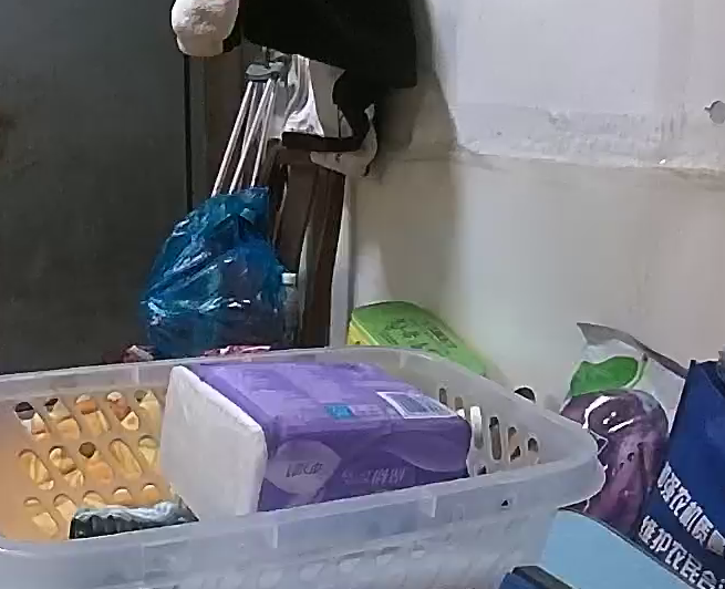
Q1. Is point (434, 97) farther from the camera than point (76, 107), or is it the other way around?
A1. point (76, 107)

Q2. Compared with point (403, 34), is point (604, 544) farther from the camera?
A2. No.

Q3. Depth of point (229, 289) from the viewer (metres)? Roughly is fine.
A3. 1.7

Q4. Please give distance of point (403, 34) from point (76, 107). Use metres. Roughly is fine.
A4. 1.5

Q5. What's the distance to point (570, 96) from the camera position (metres)? Roughly is fine.
A5. 1.2

